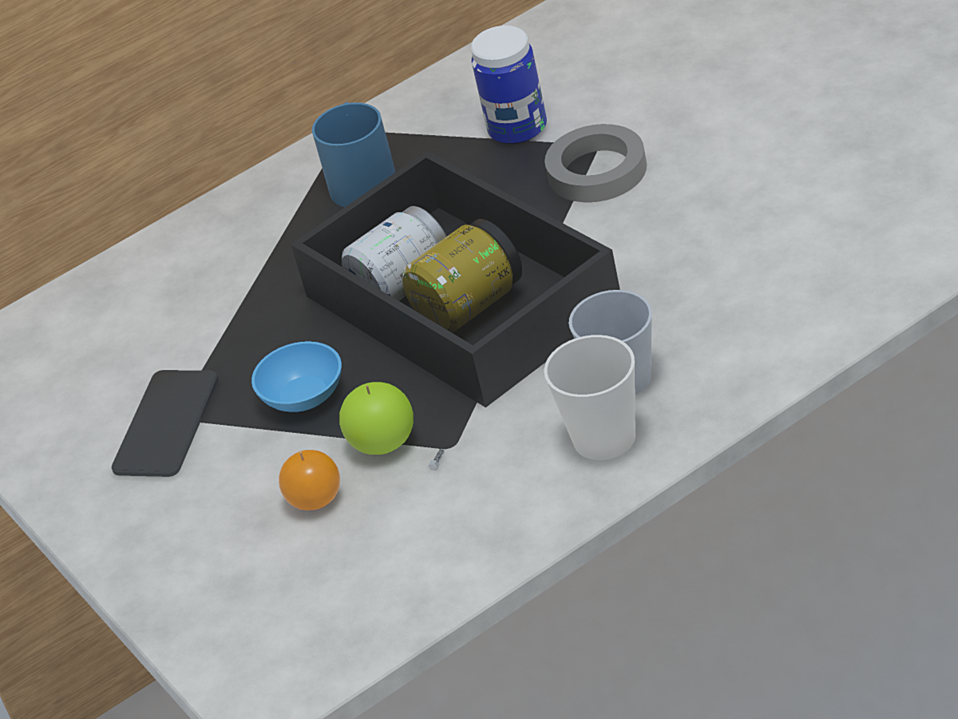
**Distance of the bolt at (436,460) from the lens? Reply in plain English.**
The bolt at (436,460) lies at roughly 2.48 m from the camera.

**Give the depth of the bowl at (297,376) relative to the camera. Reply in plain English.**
As far as I can tell, the bowl at (297,376) is 2.62 m from the camera.

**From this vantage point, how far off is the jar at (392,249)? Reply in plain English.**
The estimated depth of the jar at (392,249) from the camera is 2.64 m.

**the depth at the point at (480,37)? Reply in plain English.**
The scene depth at the point at (480,37) is 2.83 m.

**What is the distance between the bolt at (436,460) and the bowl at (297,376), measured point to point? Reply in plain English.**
The real-world distance between the bolt at (436,460) and the bowl at (297,376) is approximately 0.22 m.

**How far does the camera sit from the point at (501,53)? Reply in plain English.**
As far as I can tell, the point at (501,53) is 2.79 m from the camera.

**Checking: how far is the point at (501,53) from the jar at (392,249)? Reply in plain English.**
Going straight from the point at (501,53) to the jar at (392,249) covers 0.30 m.

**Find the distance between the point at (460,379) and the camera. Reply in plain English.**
Relative to the camera, the point at (460,379) sits at a depth of 2.55 m.

